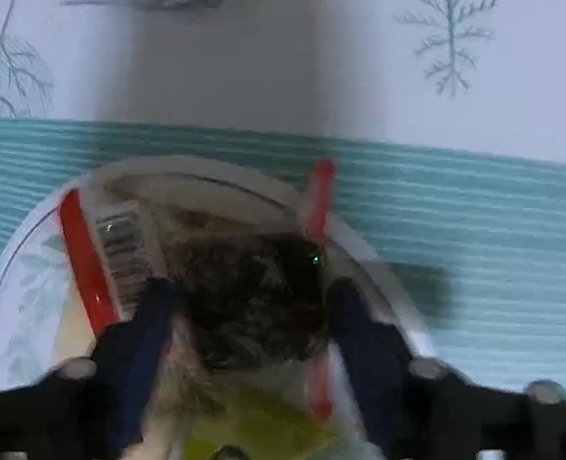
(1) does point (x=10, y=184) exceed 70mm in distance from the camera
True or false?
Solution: true
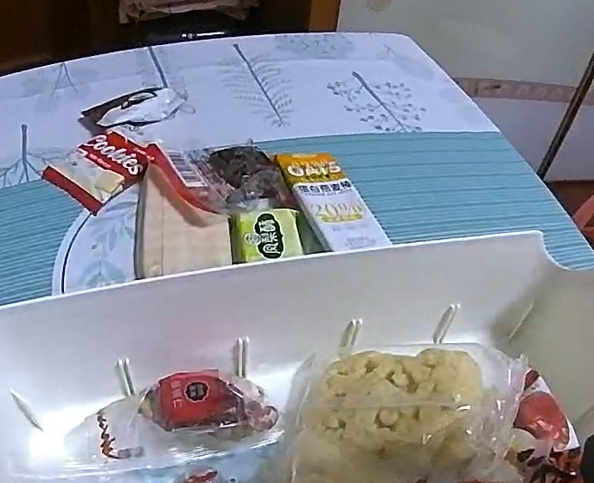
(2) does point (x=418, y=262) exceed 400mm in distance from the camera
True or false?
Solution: false
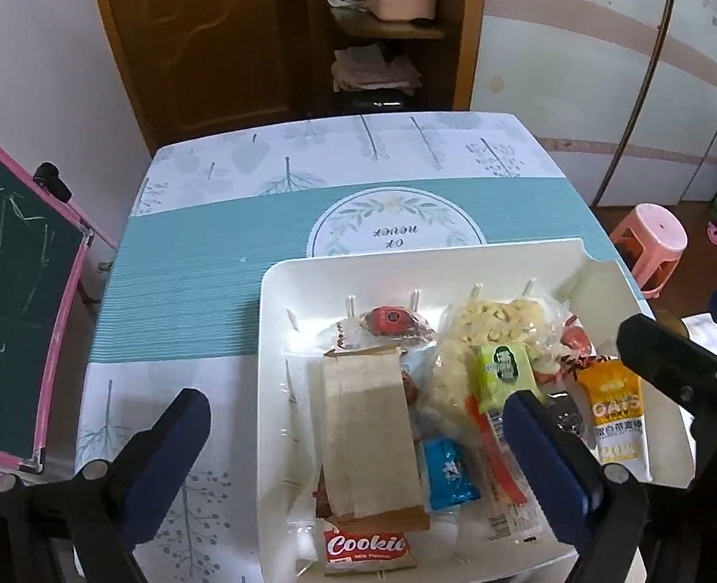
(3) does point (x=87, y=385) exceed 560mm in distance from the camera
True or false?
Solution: false
